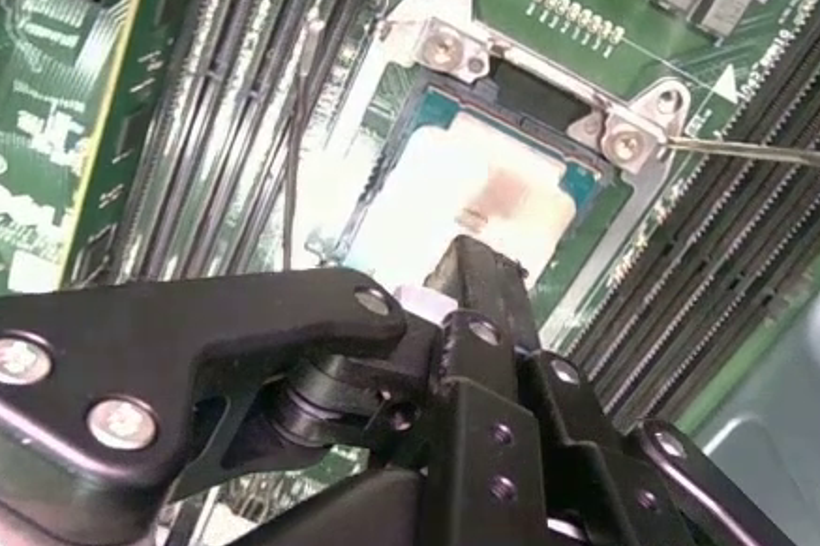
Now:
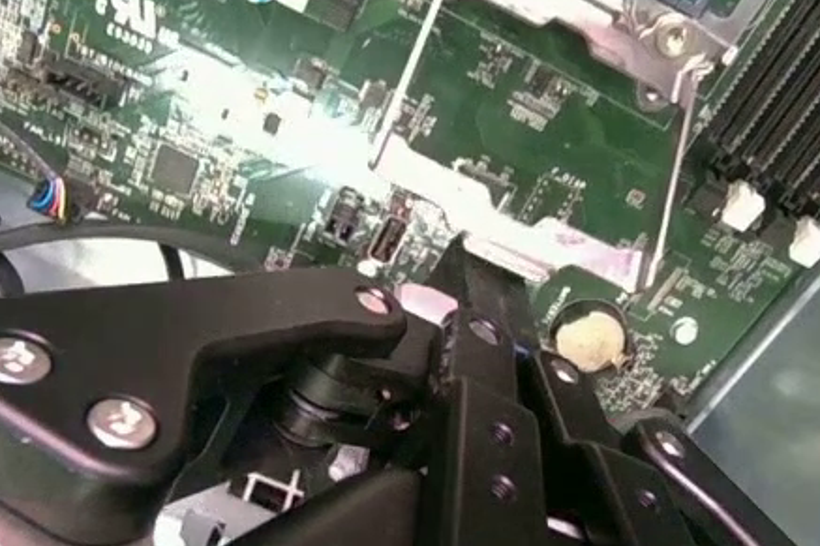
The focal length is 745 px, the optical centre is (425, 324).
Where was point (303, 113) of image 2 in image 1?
hidden
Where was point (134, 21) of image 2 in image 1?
hidden
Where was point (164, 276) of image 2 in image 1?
hidden
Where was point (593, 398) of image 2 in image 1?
on the gripper
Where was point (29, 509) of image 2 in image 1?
on the gripper
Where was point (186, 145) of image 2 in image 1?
hidden
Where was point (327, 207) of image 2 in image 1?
hidden
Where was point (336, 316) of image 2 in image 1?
on the gripper
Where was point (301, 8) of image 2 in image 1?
hidden
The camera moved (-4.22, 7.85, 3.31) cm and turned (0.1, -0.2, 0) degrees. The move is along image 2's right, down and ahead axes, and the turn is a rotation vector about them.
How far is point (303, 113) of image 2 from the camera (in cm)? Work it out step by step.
Match in image 1: hidden, so can't triangulate
Estimated depth: about 18.9 cm
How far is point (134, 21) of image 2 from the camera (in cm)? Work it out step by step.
Match in image 1: hidden, so can't triangulate
Estimated depth: about 17.9 cm
